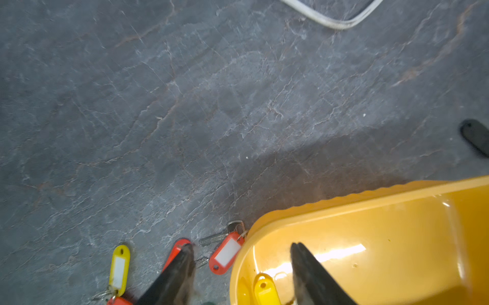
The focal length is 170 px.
For a straight-on approach to the yellow-tagged key located at <118, 280>, shift the end effector 0.133 m left and 0.107 m down.
In camera coordinates, the yellow-tagged key located at <118, 280> has a depth of 0.182 m.
In the left-right direction, the red-tagged key located at <221, 261> is displaced from the claw by 0.023 m left.
